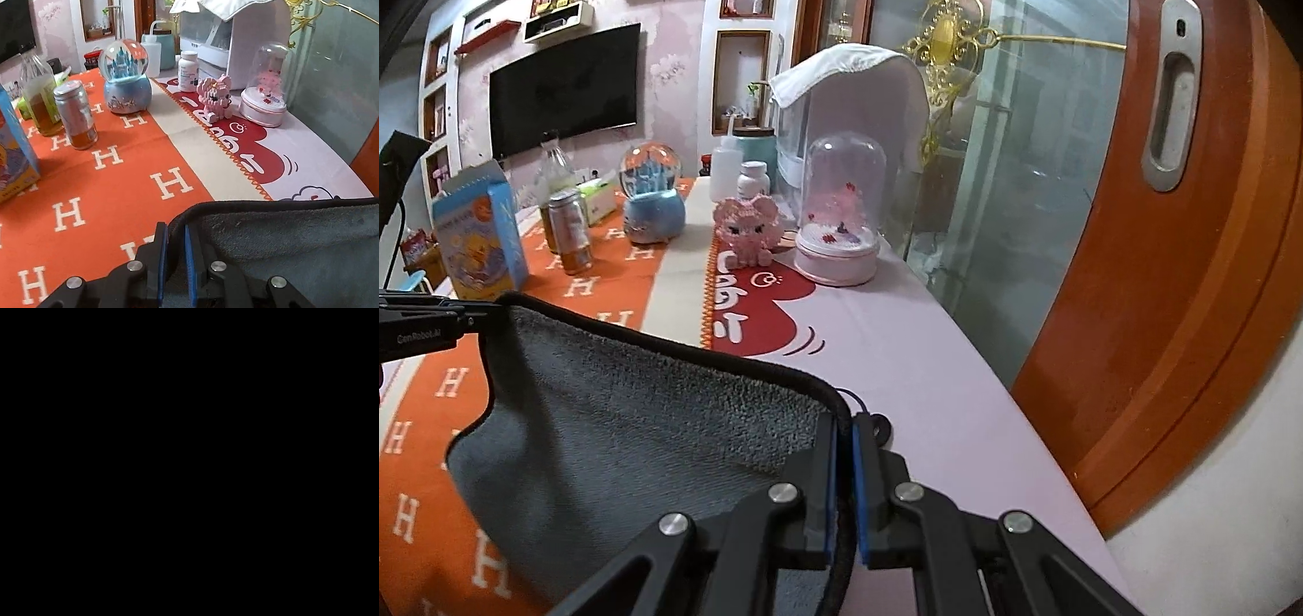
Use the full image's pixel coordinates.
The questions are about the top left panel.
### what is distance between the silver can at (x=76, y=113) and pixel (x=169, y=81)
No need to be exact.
0.32 meters.

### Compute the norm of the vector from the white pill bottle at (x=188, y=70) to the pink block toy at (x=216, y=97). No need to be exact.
0.13 meters.

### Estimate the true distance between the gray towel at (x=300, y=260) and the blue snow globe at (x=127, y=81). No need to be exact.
0.38 meters.

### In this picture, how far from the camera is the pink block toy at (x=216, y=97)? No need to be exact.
0.36 meters.

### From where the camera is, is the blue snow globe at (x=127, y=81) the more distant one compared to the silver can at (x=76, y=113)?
Yes.

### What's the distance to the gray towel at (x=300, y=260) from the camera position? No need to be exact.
0.13 meters.

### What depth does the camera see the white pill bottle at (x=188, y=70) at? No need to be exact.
0.44 meters.

